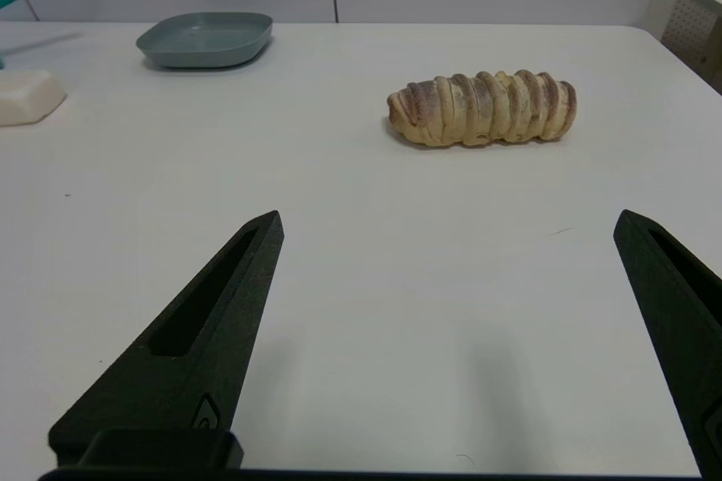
Q1. How far from the camera would you say the striped shell is?
(A) 13.4 centimetres
(B) 20.9 centimetres
(C) 8.6 centimetres
(D) 32.6 centimetres
A1. D

Q2. Give me the width of the striped shell, please.
(A) 5.6 centimetres
(B) 8.6 centimetres
A2. A

Q3. How long is the striped shell, as best you can tell?
(A) 26.9 centimetres
(B) 14.5 centimetres
A3. B

